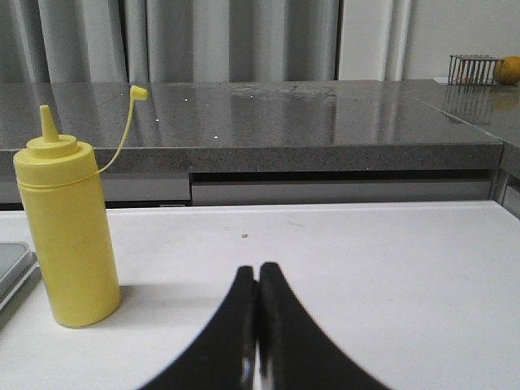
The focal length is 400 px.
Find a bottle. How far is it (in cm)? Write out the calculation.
Position in the image: (60, 188)
Opposite edges: (40, 107), (94, 322)
Size in pixels = √((94 - 40)² + (322 - 107)²) = 222 px
Physical size ≈ 20.2 cm
Distance = focal length · physical size / size in pixels = 400 · 20.2 / 222 = 36.4 cm
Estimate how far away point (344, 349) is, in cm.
34.8
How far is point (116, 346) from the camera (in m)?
0.355
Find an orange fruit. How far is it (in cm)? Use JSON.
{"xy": [508, 68], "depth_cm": 100.8}
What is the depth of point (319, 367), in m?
0.066
